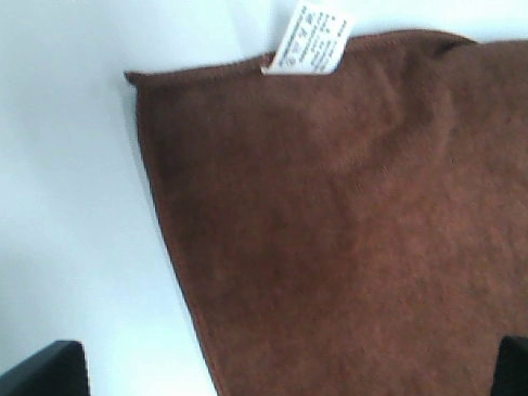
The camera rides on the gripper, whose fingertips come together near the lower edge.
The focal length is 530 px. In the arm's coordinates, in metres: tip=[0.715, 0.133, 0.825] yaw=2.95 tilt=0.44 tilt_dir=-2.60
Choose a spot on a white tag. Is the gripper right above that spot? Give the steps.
White tag: pixel (311, 48)
Spot straight below the gripper: (205, 299)
Offset right in the image ~ 0.040 m
Offset up in the image ~ 0.098 m
Image right, in the arm's axes = (cos(yaw), sin(yaw)) = (cos(2.95), sin(2.95)) = (-0.982, 0.190)
Image up, in the arm's axes = (-sin(yaw), cos(yaw)) = (-0.190, -0.982)
Move = offset right * image right + offset up * image up = 0.040 * (-0.982, 0.190) + 0.098 * (-0.190, -0.982) = (-0.058, -0.089) m
Goal = tip + move = (0.715, 0.133) + (-0.058, -0.089) = (0.657, 0.044) m
Distance to move = sqrt((-0.058)**2 + (-0.089)**2) = 0.106 m
Lined up (within 0.02 m)? 0.106 >= 0.02, so no
